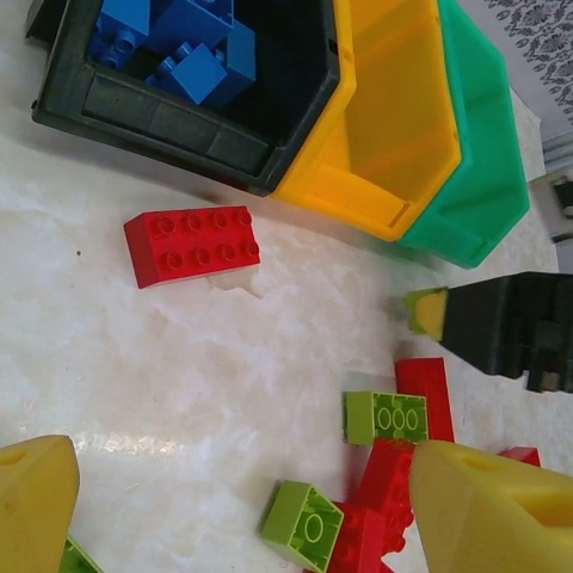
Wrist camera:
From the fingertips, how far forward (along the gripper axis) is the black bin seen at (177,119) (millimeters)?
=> about 143 millimeters
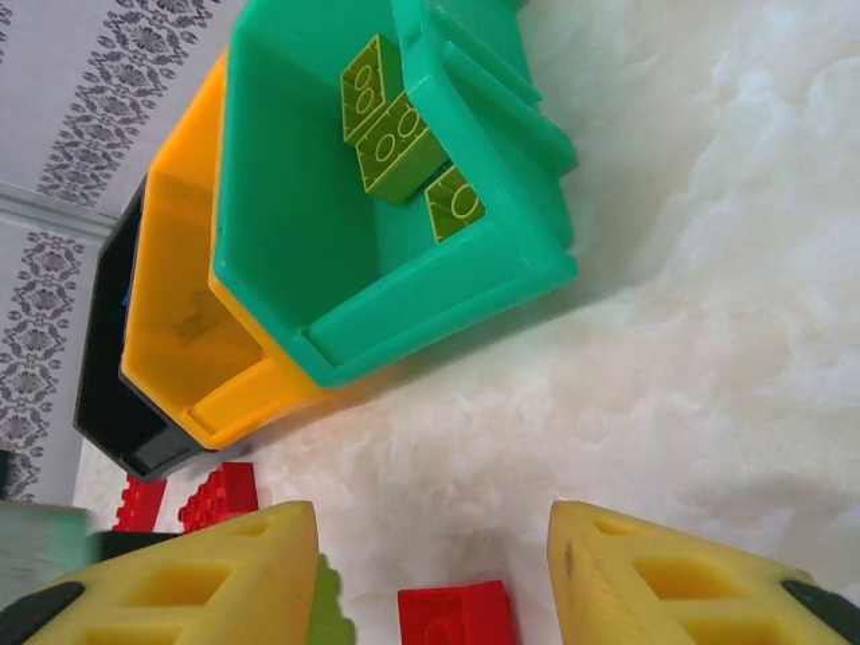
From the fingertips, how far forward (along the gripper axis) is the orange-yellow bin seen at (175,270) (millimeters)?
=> about 231 millimeters
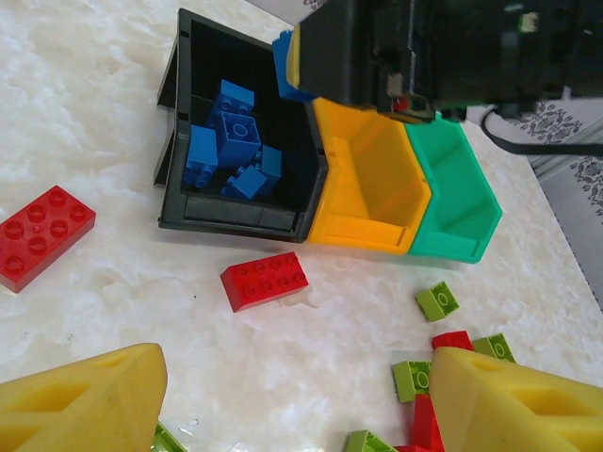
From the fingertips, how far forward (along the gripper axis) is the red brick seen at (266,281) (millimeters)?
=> about 172 millimeters
